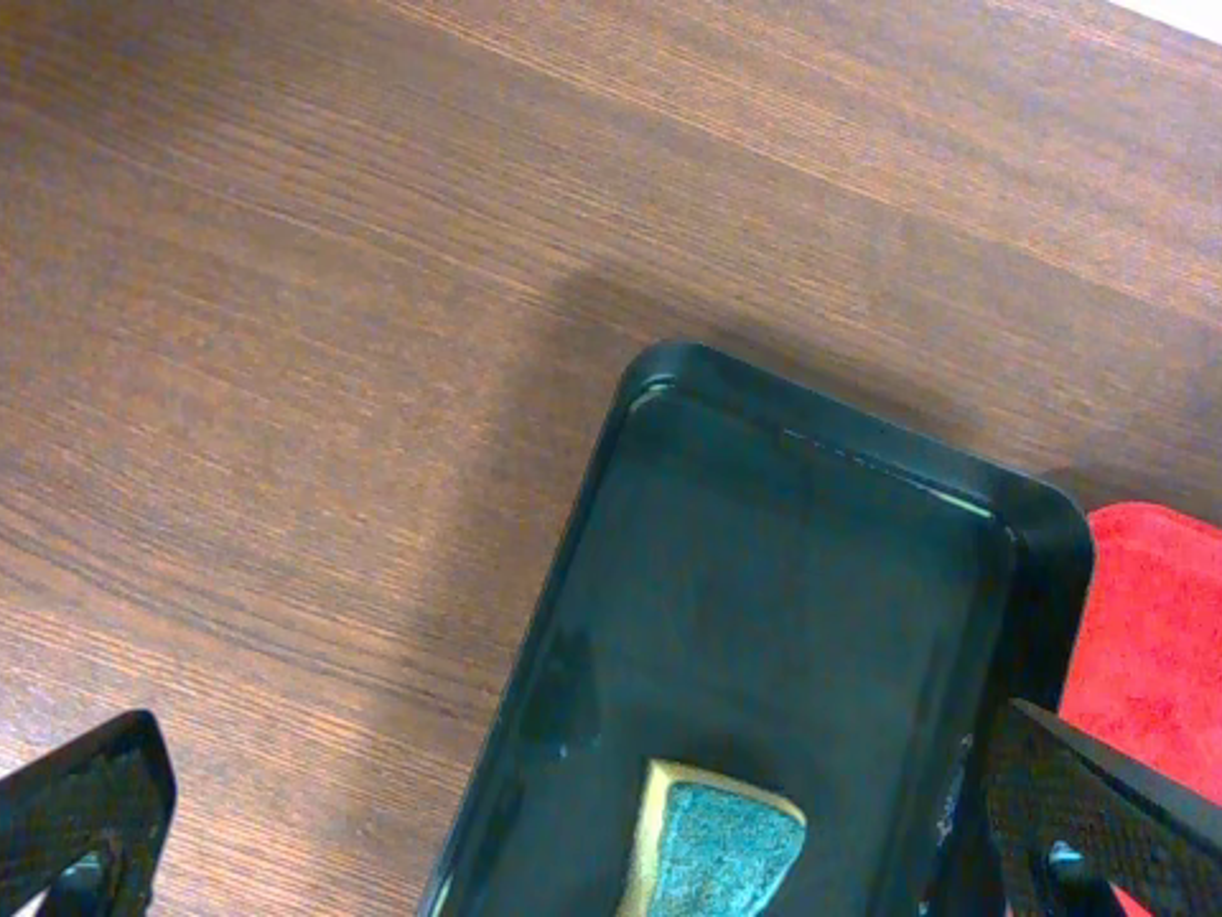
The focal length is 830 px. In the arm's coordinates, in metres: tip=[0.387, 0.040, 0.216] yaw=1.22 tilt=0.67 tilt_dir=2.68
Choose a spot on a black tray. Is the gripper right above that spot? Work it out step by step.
Black tray: pixel (821, 576)
Spot straight below the gripper: (524, 673)
Error right in the picture ≈ 0.119 m
Error up in the picture ≈ 0.037 m
Picture right, in the arm's axes = (cos(yaw), sin(yaw)) = (cos(1.22), sin(1.22)) = (0.344, 0.939)
Picture up, in the arm's axes = (-sin(yaw), cos(yaw)) = (-0.939, 0.344)
Move = error right × picture right + error up × picture up = 0.119 × (0.344, 0.939) + 0.037 × (-0.939, 0.344) = (0.006, 0.124) m
Goal = tip + move = (0.387, 0.040) + (0.006, 0.124) = (0.393, 0.164) m
Length of the move = √(0.006² + 0.124²) = 0.124 m
Lined up (within 0.02 m)? 0.124 ≥ 0.02, so no
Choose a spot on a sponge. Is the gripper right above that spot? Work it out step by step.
Sponge: pixel (719, 841)
Spot straight below the gripper: (524, 673)
Error right in the picture ≈ 0.068 m
Error up in the picture ≈ -0.056 m
Picture right, in the arm's axes = (cos(yaw), sin(yaw)) = (cos(1.22), sin(1.22)) = (0.344, 0.939)
Picture up, in the arm's axes = (-sin(yaw), cos(yaw)) = (-0.939, 0.344)
Move = error right × picture right + error up × picture up = 0.068 × (0.344, 0.939) + (-0.056) × (-0.939, 0.344) = (0.076, 0.045) m
Goal = tip + move = (0.387, 0.040) + (0.076, 0.045) = (0.463, 0.085) m
Length of the move = √(0.076² + 0.045²) = 0.088 m
Lined up (within 0.02 m)? 0.088 ≥ 0.02, so no
